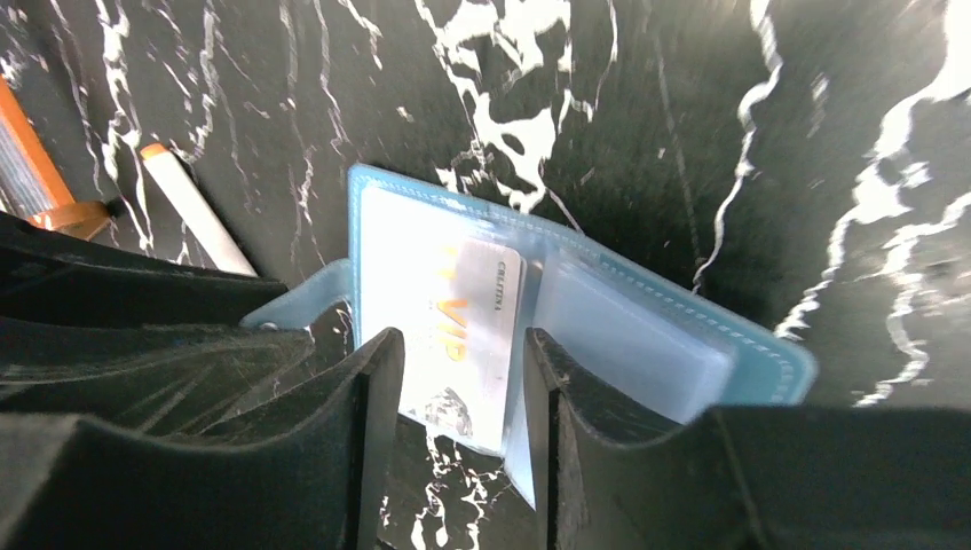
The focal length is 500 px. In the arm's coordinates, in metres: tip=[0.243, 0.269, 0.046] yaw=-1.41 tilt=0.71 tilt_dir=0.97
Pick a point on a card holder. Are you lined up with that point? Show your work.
Card holder: at (669, 346)
Going straight down, the gripper lands at: (495, 311)
Error right in the image ≈ 0.059 m
Error up in the image ≈ 0.013 m, after correcting for the viewing angle (in raw pixels, the point is below the landing spot)
Image right, in the arm's axes = (cos(yaw), sin(yaw)) = (cos(-1.41), sin(-1.41)) = (0.160, -0.987)
Image up, in the arm's axes = (-sin(yaw), cos(yaw)) = (0.987, 0.160)
Move = error right · image right + error up · image up = 0.059 · (0.160, -0.987) + 0.013 · (0.987, 0.160) = (0.022, -0.056) m
New position = tip + move = (0.243, 0.269) + (0.022, -0.056) = (0.265, 0.213) m
Length of the move = √(0.022² + (-0.056)²) = 0.060 m
Lined up (within 0.02 m)? 0.060 ≥ 0.02, so no
